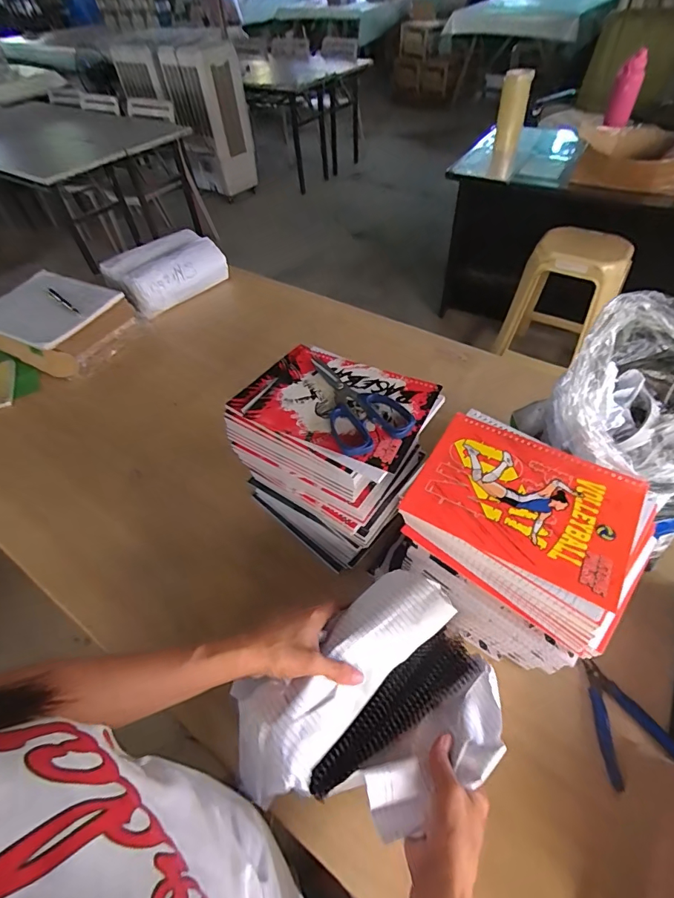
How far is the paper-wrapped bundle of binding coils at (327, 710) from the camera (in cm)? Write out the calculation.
Endpoints: (239, 772), (457, 611)
Real size ≈ 26.9 cm
Apparent size = √((457 - 239)² + (772 - 611)²) = 271 px
Focal length ≈ 430 px
Distance from the camera = focal length × real size / apparent size = 430 × 26.9 / 271 = 42.7 cm
